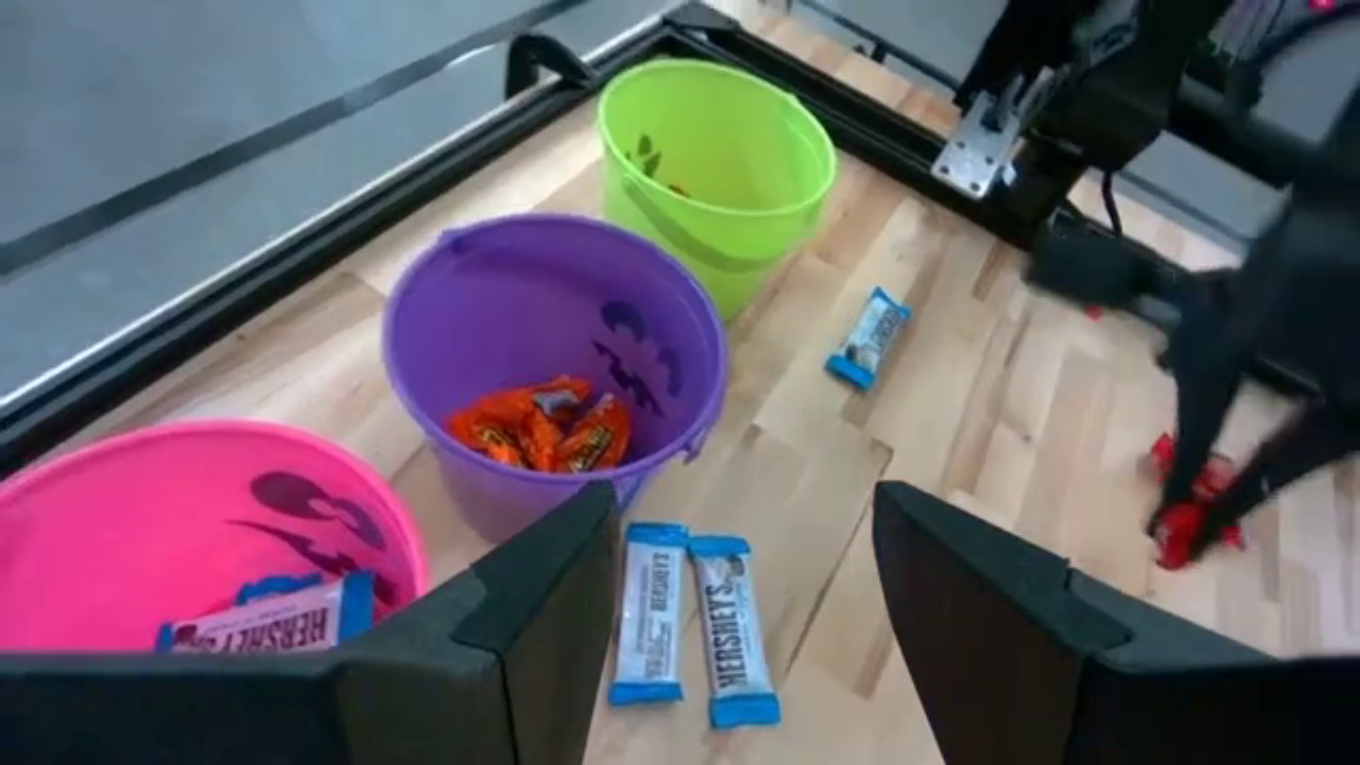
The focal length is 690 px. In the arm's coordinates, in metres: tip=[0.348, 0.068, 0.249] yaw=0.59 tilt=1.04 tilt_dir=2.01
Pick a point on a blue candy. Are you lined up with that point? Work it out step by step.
Blue candy: pixel (251, 623)
Going straight down, the gripper lands: below the image
Offset right in the image ~ -0.139 m
Offset up in the image ~ 0.045 m
Image right, in the arm's axes = (cos(yaw), sin(yaw)) = (cos(0.59), sin(0.59)) = (0.831, 0.556)
Image up, in the arm's axes = (-sin(yaw), cos(yaw)) = (-0.556, 0.831)
Move = offset right * image right + offset up * image up = -0.139 * (0.831, 0.556) + 0.045 * (-0.556, 0.831) = (-0.141, -0.040) m
New position = tip + move = (0.348, 0.068) + (-0.141, -0.040) = (0.207, 0.028) m
Length of the move = sqrt((-0.141)**2 + (-0.040)**2) = 0.147 m
Lined up (within 0.02 m)? 0.147 >= 0.02, so no
